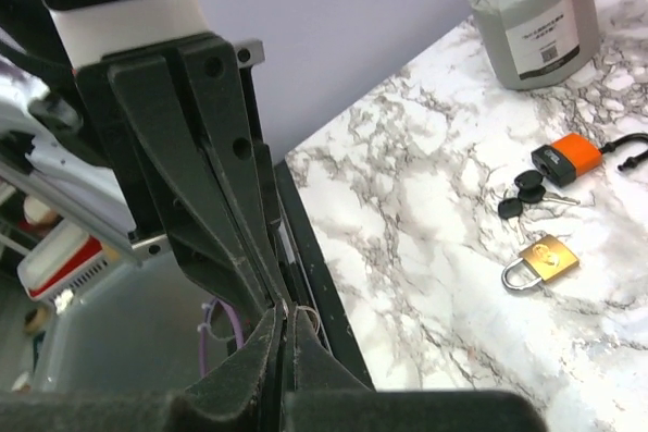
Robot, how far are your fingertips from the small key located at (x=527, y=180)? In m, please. About 0.352m from the small key located at (x=527, y=180).
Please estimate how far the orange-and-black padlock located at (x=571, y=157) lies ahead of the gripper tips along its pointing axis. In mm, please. 242mm more.
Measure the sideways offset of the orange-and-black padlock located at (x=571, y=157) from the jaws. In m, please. About 0.252m right, I think.
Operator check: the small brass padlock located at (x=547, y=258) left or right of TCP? The answer is right.
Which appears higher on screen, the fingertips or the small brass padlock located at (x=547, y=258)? The small brass padlock located at (x=547, y=258) is higher in the photo.
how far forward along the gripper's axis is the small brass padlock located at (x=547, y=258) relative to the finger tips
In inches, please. Around 6.0in forward.
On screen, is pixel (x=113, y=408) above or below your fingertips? In the photo, pixel (x=113, y=408) is below the fingertips.
